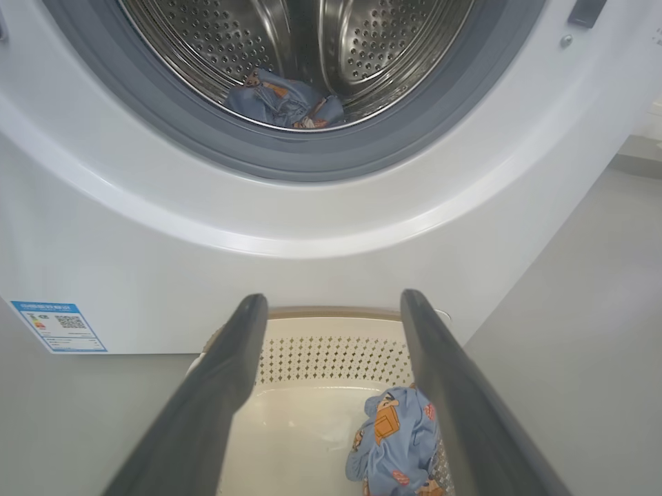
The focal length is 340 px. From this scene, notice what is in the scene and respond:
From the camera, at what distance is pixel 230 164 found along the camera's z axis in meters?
0.300

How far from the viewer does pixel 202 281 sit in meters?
0.366

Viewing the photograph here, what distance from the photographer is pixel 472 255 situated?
382 millimetres

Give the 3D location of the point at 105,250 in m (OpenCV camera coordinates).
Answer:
(-0.212, 0.003, 0.325)

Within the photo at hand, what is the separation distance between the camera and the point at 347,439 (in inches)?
17.08

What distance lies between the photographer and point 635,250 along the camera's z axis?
87.6 centimetres

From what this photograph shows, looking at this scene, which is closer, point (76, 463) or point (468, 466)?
point (468, 466)

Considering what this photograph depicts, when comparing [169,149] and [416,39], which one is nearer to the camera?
[169,149]

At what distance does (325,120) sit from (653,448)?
2.332ft

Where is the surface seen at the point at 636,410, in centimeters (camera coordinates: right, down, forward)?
(51.8, 27.4, 52.2)

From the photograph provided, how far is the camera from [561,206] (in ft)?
1.125

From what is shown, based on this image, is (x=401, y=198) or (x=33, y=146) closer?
(x=33, y=146)

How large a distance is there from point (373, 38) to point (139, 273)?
0.495 meters

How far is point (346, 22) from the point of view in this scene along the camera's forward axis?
0.536m

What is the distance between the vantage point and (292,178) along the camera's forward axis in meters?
0.315

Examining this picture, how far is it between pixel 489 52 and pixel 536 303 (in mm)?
580

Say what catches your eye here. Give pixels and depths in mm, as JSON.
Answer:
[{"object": "basket", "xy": [329, 351], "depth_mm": 452}, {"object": "clothes", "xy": [395, 441], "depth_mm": 323}]

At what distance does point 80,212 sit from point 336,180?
0.223 meters
